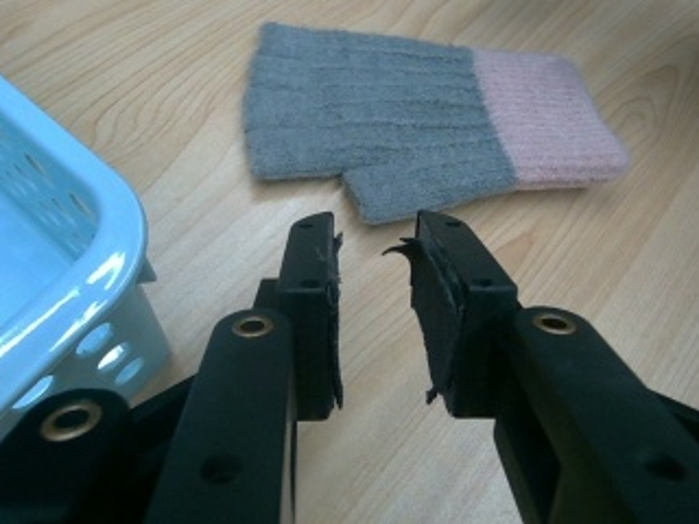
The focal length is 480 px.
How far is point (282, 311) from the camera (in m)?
0.08
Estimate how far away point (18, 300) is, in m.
0.16
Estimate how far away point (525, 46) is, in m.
0.25
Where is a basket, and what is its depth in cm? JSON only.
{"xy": [20, 322], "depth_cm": 7.1}
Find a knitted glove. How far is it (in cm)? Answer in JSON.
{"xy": [444, 125], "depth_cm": 20.6}
